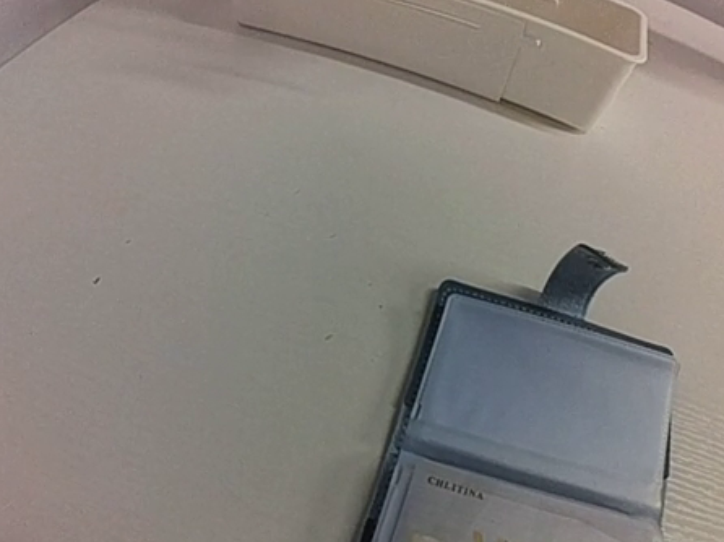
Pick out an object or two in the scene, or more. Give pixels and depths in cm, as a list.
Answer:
- holder [536,417]: 18.6 cm

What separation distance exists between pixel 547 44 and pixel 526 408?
198 mm

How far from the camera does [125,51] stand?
0.330 meters

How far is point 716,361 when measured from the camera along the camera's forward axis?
0.216m

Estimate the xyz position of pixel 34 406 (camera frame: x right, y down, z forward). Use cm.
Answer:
(-12.2, 4.8, 17.7)

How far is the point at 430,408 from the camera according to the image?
0.616 feet

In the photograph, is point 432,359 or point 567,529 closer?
point 567,529

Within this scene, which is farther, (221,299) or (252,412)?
(221,299)

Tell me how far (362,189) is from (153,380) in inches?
5.11

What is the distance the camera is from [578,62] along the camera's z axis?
0.274 meters

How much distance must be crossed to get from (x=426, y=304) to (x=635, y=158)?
18.3 cm

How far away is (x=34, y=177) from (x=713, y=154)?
1.372 feet

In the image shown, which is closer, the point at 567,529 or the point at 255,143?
the point at 567,529

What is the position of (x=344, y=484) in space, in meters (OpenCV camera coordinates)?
(-0.006, 0.070, 0.173)

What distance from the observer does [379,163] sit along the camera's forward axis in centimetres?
27.4

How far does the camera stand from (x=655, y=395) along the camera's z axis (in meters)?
0.189

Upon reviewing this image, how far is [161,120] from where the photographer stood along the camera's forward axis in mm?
284

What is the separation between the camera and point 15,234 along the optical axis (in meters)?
0.227
